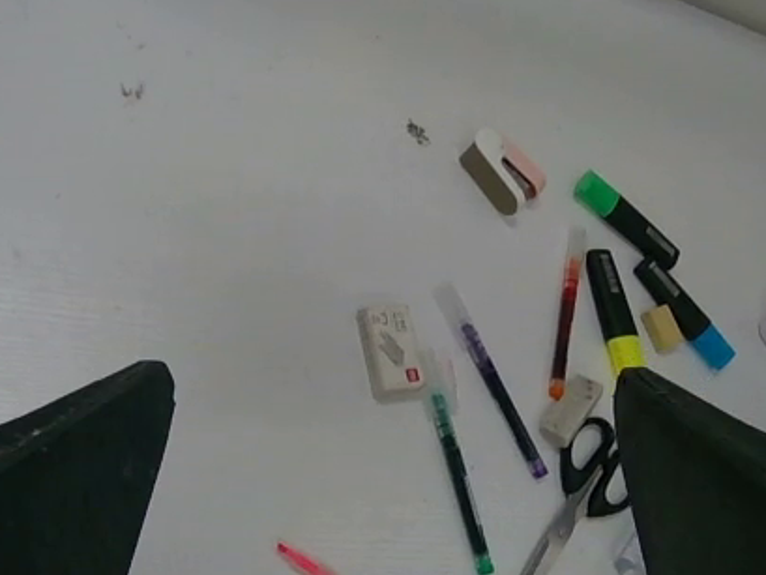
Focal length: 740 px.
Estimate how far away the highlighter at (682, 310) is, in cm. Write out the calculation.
Real span: about 10.3 cm
Edges: (643, 262), (726, 364)
Apparent span = sqrt((726 - 643)^2 + (364 - 262)^2) = 132 px
Depth = focal length * real span / apparent span = 740 * 10.3 / 132 = 57.7 cm
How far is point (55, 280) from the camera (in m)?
0.392
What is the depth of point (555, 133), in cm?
60.6
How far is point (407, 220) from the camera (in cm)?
50.8
